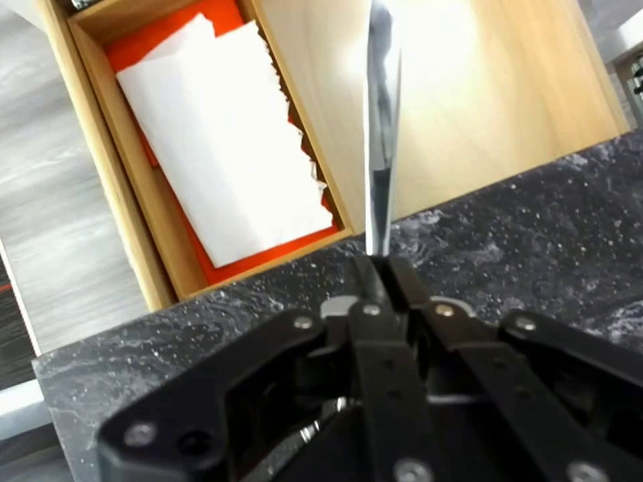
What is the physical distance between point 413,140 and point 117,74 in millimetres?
273

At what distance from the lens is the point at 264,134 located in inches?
16.90

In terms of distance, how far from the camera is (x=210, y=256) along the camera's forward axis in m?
0.435

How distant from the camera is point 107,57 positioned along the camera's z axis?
0.438m

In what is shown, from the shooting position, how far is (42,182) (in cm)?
119.1

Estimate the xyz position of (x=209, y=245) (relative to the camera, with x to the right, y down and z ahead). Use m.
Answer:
(-0.100, 0.004, 0.435)

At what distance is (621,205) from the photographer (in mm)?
290

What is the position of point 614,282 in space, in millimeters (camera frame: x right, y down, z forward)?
(166, 24, 289)

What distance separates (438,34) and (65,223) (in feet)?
3.466

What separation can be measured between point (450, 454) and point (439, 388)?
0.139ft

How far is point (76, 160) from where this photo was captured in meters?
1.186

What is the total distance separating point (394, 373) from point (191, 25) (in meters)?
0.429

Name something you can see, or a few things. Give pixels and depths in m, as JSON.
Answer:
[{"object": "worktop", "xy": [530, 213], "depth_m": 0.292}, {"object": "open drawer", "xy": [518, 113], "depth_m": 0.443}, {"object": "silver fork", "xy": [382, 127], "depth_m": 0.167}]

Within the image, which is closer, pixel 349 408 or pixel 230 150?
pixel 349 408

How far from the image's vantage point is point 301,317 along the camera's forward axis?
121mm

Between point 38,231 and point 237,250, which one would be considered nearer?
point 237,250

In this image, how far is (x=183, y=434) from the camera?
0.084 m

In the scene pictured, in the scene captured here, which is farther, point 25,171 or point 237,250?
point 25,171
